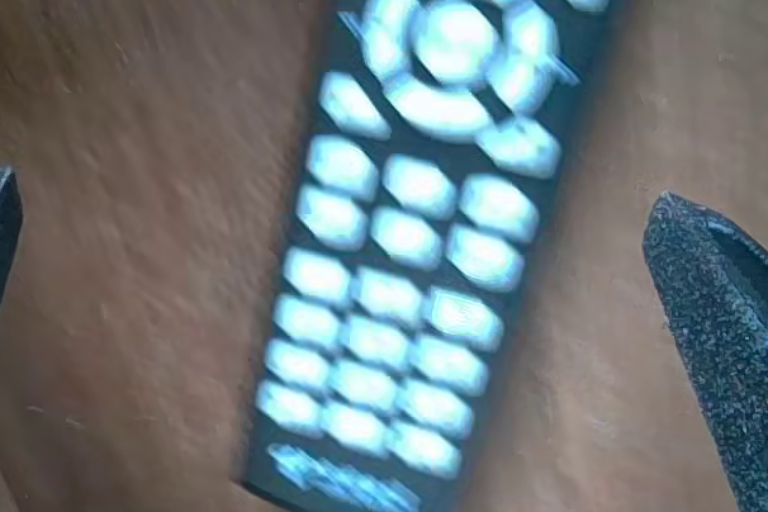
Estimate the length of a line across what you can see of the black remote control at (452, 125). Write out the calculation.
True size ≈ 4.5 cm
Edge pixels: (320, 83), (561, 161)
Apparent size = √((561 − 320)² + (161 − 83)²) = 253 px
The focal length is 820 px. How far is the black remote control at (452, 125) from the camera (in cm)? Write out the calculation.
Distance from the camera = focal length × true size / apparent size = 820 × 4.5 / 253 = 14.6 cm
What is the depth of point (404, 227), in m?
0.156
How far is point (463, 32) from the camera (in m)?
0.140
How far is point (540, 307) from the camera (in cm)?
17.5
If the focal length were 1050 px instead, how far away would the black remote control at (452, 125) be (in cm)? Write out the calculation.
Distance from the camera = focal length × true size / apparent size = 1050 × 4.5 / 253 = 18.7 cm
